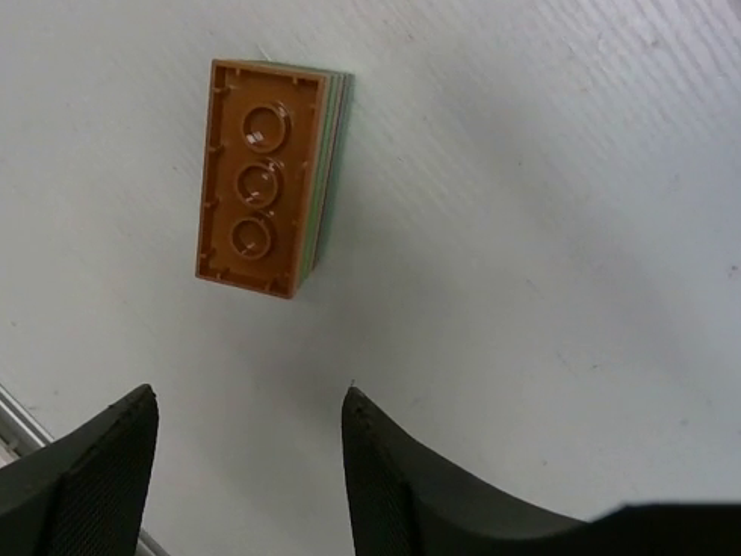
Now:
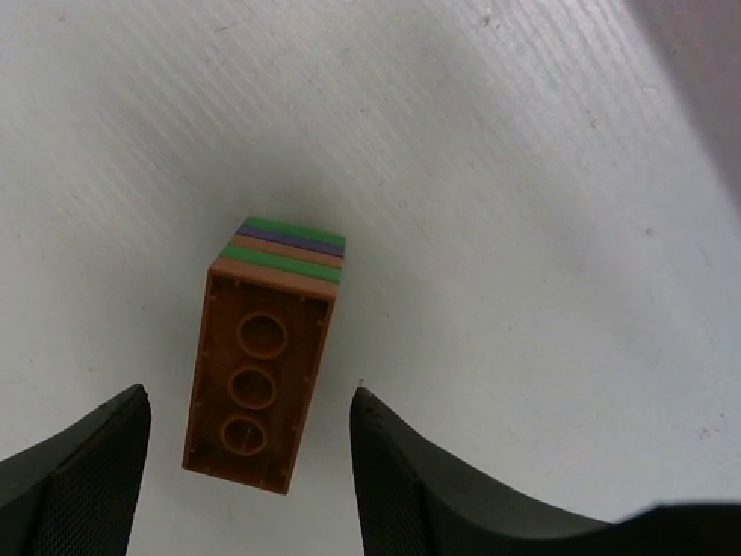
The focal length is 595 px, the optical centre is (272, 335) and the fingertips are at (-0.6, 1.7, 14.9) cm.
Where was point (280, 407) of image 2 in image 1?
[281, 201]
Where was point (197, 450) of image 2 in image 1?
[208, 256]
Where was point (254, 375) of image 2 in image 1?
[257, 172]
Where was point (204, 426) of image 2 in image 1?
[215, 231]
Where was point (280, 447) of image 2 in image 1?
[284, 245]
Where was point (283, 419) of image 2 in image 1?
[285, 216]
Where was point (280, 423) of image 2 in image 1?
[283, 221]
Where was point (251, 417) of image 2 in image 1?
[256, 218]
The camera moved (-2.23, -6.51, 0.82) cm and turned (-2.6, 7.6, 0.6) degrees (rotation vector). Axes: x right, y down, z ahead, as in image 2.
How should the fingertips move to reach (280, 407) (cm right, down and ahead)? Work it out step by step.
In image 1: (281, 201)
Lens distortion: small
With the camera's turn undone = (281, 201) rotated by (2.6, -7.6, -0.6) degrees = (200, 172)
Parallax in y = 172 - 407 = -235 px
Pixels from centre = 172 - 335 = -163 px
Depth = (focal length * move down - pixels from centre * move ahead) / parallax = (595 * (-6.51) - (-163) * 0.82) / (-235) = (-3873.45 - (-133.66)) / (-235) = -3739.79 / (-235) = 15.9 cm
Right of the camera = (x - centre x) * depth / focal length = (280 - 272) * 15.9 / 595 = 0.2 cm
Down from the camera = (y - centre y) * depth / focal length = (407 - 335) * 15.9 / 595 = 1.9 cm
From the fingertips = (right, down, depth) - fingertips = (0.2, 1.9, 15.9) - (-0.6, 1.7, 14.9) = (0.8, 0.2, 1.0) cm
Between the fingers? yes
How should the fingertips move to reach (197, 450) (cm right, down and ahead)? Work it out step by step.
In image 1: (208, 256)
Lens distortion: small
With the camera's turn undone = (208, 256) rotated by (2.6, -7.6, -0.6) degrees = (125, 227)
Parallax in y = 227 - 450 = -223 px
Pixels from centre = 227 - 335 = -108 px
Depth = (focal length * move down - pixels from centre * move ahead) / parallax = (595 * (-6.51) - (-108) * 0.82) / (-223) = (-3873.45 - (-88.56)) / (-223) = -3784.89 / (-223) = 17.0 cm
Right of the camera = (x - centre x) * depth / focal length = (197 - 272) * 17.0 / 595 = -2.1 cm
Down from the camera = (y - centre y) * depth / focal length = (450 - 335) * 17.0 / 595 = 3.3 cm
From the fingertips = (right, down, depth) - fingertips = (-2.1, 3.3, 17.0) - (-0.6, 1.7, 14.9) = (-1.5, 1.6, 2.1) cm
Between the fingers? no
